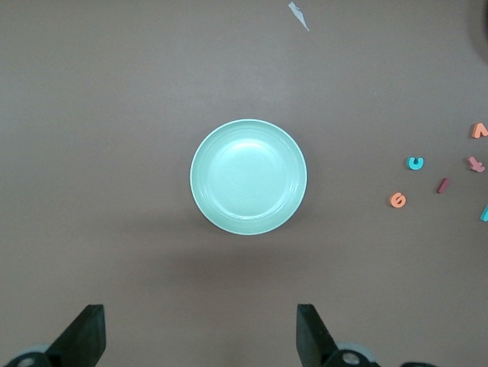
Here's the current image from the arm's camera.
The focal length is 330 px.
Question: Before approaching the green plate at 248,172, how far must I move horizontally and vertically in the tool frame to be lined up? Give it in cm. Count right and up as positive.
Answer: 5.5, 5.4

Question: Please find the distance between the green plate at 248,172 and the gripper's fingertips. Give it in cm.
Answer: 41.5

